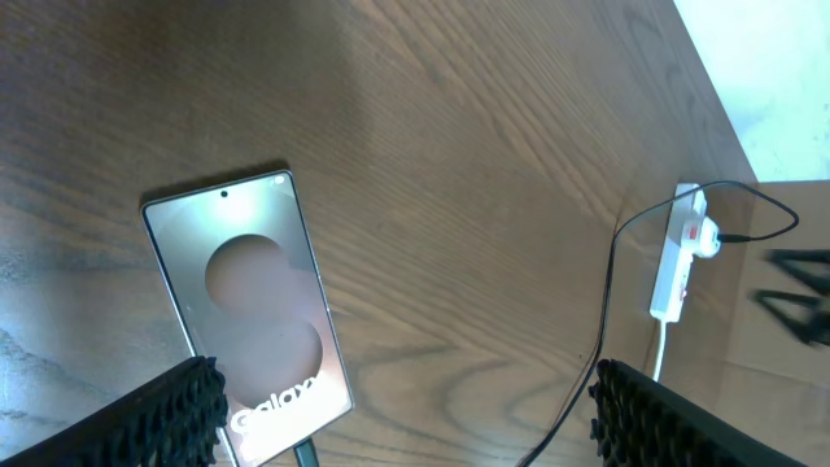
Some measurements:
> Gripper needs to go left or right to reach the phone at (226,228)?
left
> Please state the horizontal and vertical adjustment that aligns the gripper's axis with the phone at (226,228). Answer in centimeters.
10.1 centimetres to the left, 2.3 centimetres down
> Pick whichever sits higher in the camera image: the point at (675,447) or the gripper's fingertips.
the gripper's fingertips
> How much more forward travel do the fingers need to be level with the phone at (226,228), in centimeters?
13.0 centimetres
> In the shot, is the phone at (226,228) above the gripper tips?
yes
